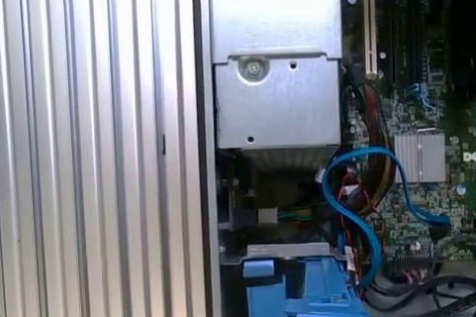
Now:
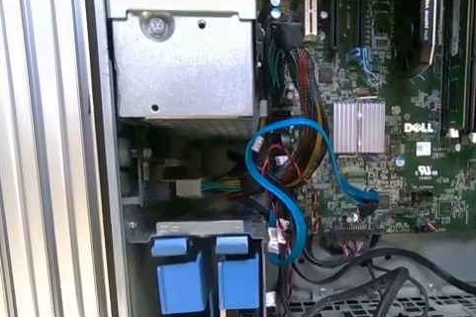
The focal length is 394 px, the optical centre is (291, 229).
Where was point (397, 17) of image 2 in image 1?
[452, 53]
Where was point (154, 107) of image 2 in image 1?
[250, 139]
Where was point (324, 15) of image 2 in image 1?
[382, 55]
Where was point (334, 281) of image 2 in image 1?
[399, 310]
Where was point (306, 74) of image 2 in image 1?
[374, 108]
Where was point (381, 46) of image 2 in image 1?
[437, 81]
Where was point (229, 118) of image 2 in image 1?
[316, 147]
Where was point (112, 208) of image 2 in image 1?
[211, 231]
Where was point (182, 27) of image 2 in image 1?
[276, 68]
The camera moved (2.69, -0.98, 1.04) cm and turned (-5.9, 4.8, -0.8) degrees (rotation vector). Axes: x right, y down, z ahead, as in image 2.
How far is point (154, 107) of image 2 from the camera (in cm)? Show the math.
In image 1: (250, 139)
Lens distortion: small
Corrected for the turn = (250, 139) rotated by (5.9, -4.8, 0.8) degrees = (216, 93)
Disparity in x = 216 - 154 = 62 px
Pixels from centre = 216 - 291 = -75 px
Depth = (focal length * move right - pixels from centre * move ahead) / disparity = (394 * 2.69 - (-75) * 1.04) / 62 = (1059.86 - (-78)) / 62 = 1137.86 / 62 = 18.4 cm
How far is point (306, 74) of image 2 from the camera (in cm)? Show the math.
In image 1: (374, 108)
Lens distortion: small
Corrected for the turn = (374, 108) rotated by (5.9, -4.8, 0.8) degrees = (344, 65)
Disparity in x = 344 - 306 = 38 px
Pixels from centre = 344 - 291 = 53 px
Depth = (focal length * move right - pixels from centre * move ahead) / disparity = (394 * 2.69 - 53 * 1.04) / 38 = (1059.86 - 55.12) / 38 = 1004.74 / 38 = 26.4 cm
